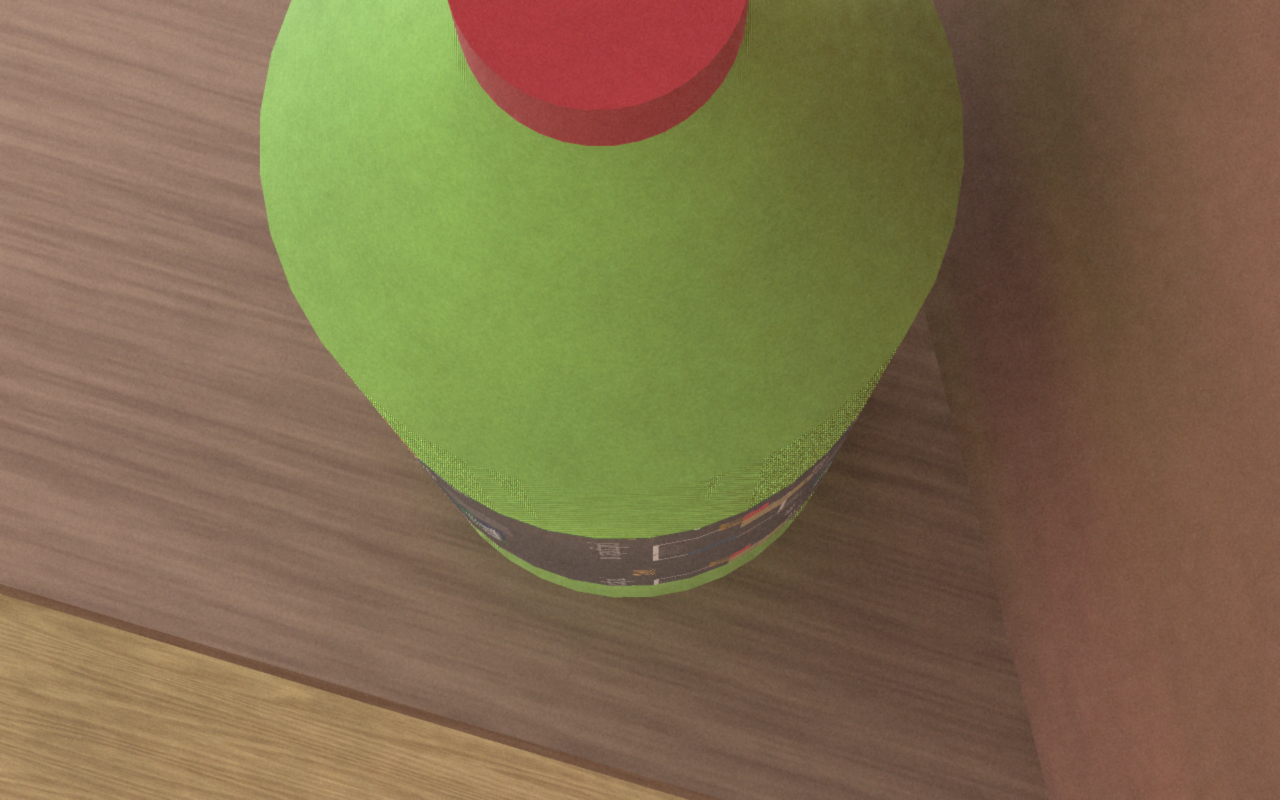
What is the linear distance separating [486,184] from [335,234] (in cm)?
3.6

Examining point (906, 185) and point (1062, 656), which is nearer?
point (906, 185)

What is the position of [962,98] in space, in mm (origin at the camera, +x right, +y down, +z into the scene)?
(54, -51, 465)

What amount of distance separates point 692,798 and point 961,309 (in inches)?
4.66

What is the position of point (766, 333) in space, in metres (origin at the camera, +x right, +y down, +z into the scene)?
(0.015, -0.008, 0.320)

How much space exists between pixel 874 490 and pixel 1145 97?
0.245m

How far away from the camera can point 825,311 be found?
324 mm

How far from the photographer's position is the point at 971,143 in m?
0.466

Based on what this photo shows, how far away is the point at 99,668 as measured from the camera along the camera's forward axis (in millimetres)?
1255

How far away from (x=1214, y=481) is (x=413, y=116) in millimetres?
113

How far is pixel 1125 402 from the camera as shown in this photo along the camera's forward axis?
1.274 ft

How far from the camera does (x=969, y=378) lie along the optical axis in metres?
0.534

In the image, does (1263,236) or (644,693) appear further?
(644,693)

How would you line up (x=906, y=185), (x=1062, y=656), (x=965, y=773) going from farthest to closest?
(x=965, y=773), (x=1062, y=656), (x=906, y=185)

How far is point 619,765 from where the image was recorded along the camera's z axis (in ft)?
1.851

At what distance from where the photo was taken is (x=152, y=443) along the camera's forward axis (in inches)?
22.58

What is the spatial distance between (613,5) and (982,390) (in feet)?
0.876

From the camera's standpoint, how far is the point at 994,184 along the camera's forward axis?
17.85 inches

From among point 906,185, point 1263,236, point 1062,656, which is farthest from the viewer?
point 1062,656

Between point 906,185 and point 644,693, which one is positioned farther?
point 644,693

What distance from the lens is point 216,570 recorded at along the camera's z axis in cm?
57.0

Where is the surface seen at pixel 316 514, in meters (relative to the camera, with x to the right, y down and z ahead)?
(-0.067, 0.024, 0.571)

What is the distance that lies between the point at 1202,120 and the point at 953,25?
0.499ft
